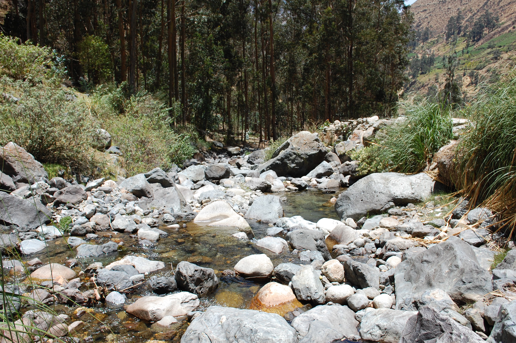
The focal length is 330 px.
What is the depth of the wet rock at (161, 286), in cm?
408.2
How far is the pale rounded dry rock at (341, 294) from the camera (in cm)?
379.3
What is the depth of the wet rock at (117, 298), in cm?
383.8
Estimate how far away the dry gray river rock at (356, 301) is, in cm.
358.8
